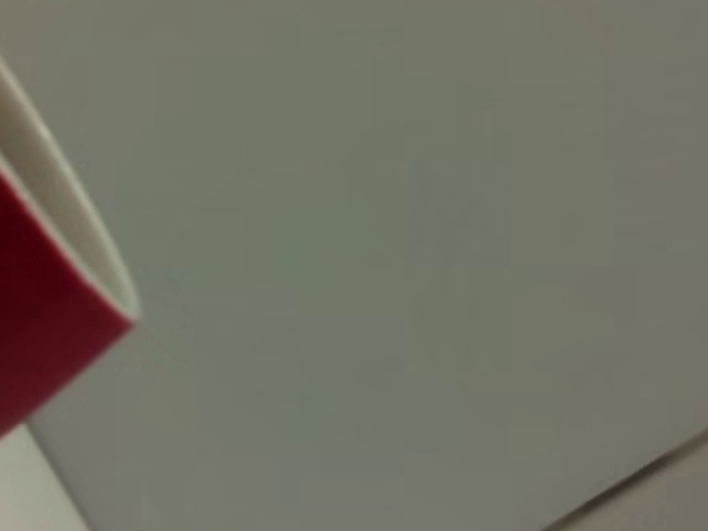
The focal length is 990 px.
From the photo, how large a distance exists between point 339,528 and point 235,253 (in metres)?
0.12

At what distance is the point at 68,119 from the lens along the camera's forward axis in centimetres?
41.2

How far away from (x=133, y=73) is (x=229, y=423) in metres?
0.15

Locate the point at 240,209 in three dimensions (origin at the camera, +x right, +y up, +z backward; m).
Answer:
(-0.048, 0.024, -0.417)

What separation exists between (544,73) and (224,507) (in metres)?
0.23

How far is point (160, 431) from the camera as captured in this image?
420mm

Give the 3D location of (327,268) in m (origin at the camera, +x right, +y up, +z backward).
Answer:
(-0.011, -0.001, -0.420)

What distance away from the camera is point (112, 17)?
40.9 centimetres

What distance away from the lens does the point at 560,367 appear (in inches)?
16.89

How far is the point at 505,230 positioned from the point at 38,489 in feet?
0.71

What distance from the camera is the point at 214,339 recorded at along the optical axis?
420 millimetres

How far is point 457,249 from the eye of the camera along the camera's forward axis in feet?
1.39

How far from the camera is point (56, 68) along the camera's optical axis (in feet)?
1.35

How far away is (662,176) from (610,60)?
5.4 centimetres

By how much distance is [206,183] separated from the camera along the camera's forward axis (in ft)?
1.36

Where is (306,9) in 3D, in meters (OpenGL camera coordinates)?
(-0.020, 0.108, -0.415)

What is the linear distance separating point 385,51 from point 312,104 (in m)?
0.04

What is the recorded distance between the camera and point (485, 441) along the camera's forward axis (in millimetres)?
428
